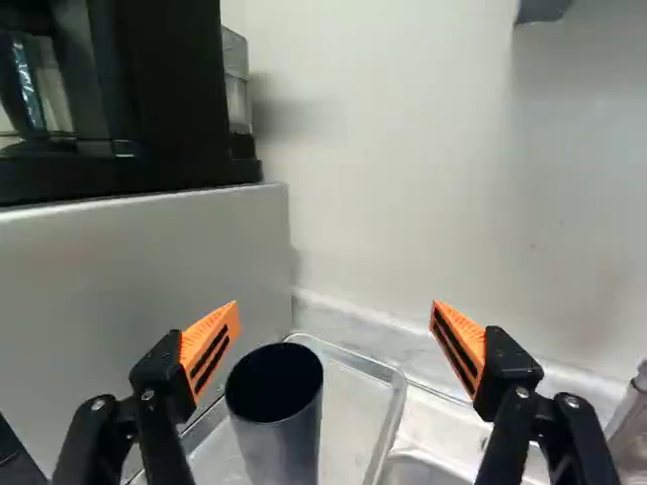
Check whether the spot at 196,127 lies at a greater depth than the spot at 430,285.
Nope

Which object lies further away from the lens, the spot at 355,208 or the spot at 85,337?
spot at 355,208

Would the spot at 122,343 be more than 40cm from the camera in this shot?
Nope

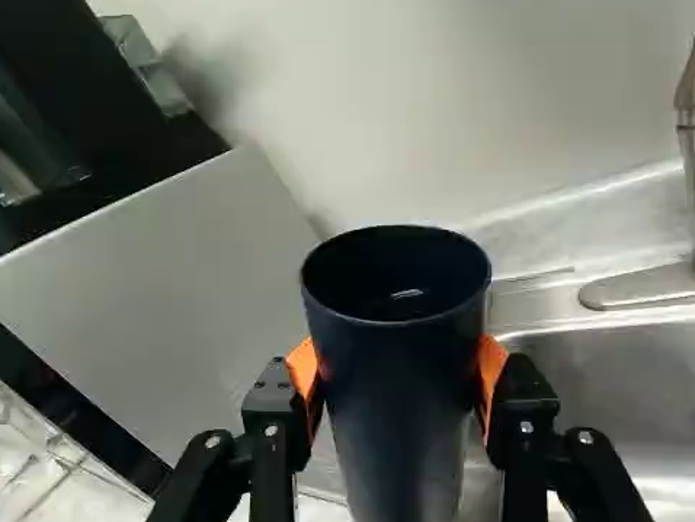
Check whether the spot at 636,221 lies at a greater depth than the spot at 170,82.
Nope

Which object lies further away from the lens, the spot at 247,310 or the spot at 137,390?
spot at 247,310

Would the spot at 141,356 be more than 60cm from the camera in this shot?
Nope

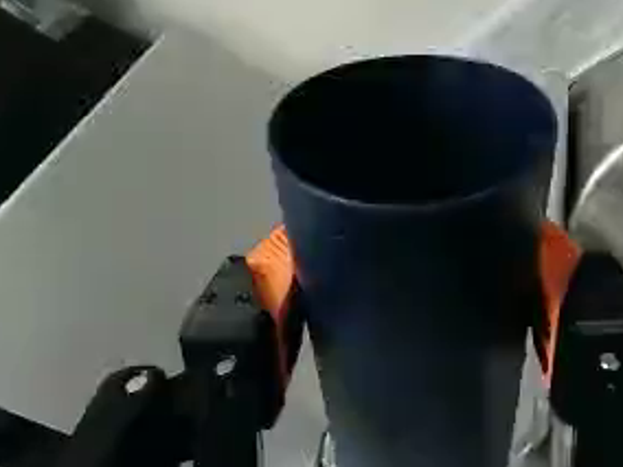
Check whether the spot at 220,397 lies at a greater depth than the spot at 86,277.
Nope

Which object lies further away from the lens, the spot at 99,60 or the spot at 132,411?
spot at 99,60

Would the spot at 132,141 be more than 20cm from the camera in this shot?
Yep

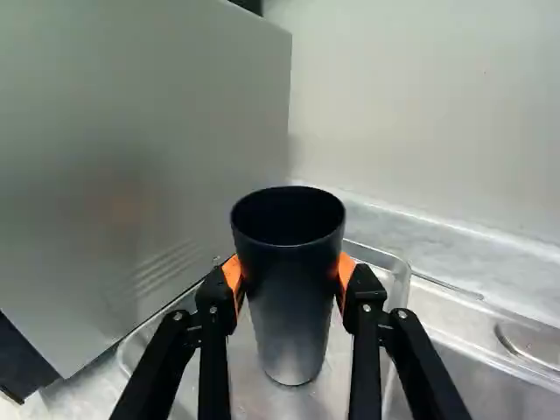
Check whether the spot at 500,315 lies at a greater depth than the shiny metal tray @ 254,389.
Yep

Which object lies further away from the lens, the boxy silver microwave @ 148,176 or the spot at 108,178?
boxy silver microwave @ 148,176

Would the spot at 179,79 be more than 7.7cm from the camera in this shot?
Yep

